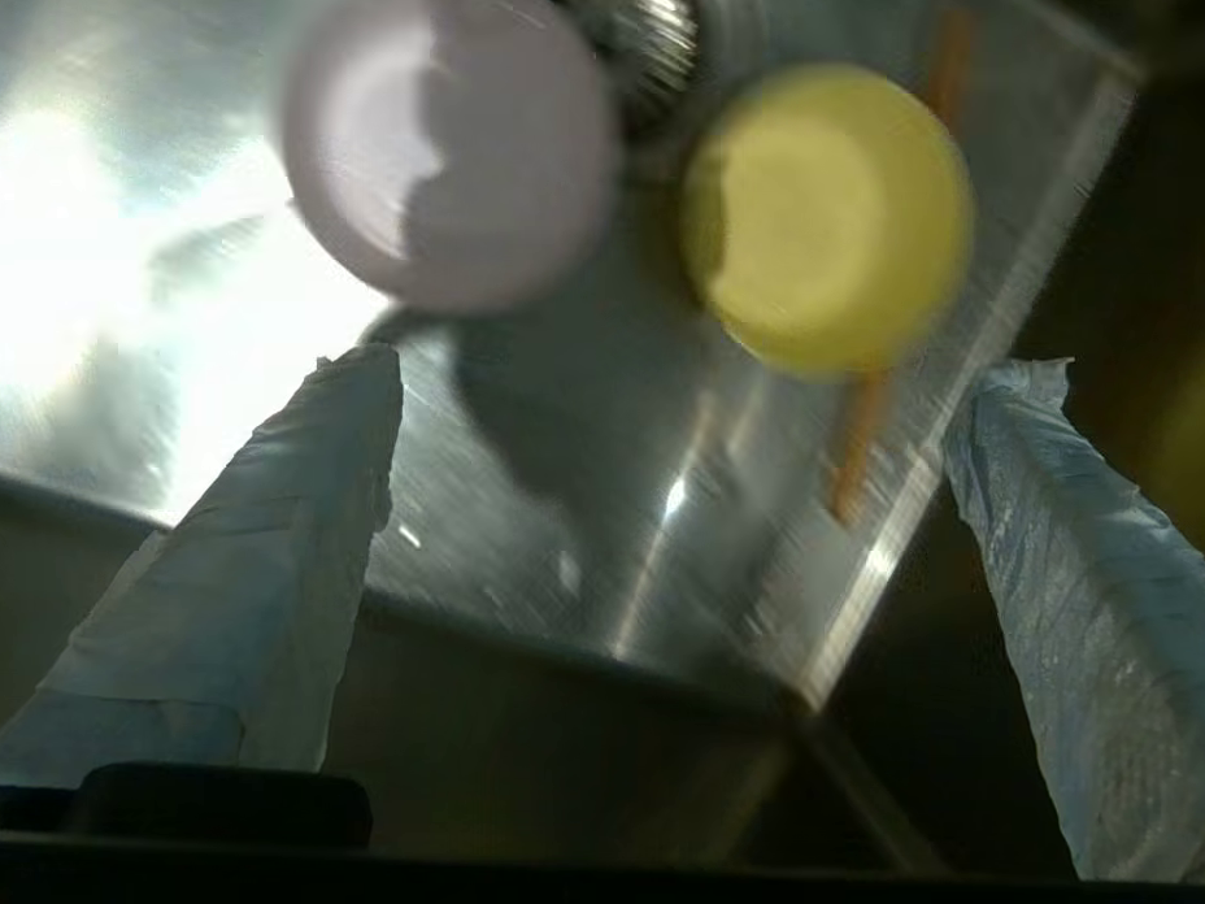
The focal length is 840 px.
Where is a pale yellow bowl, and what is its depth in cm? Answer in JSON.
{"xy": [830, 187], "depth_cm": 37.1}
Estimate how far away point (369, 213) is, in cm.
30.7
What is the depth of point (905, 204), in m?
0.372
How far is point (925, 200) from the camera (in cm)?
36.7
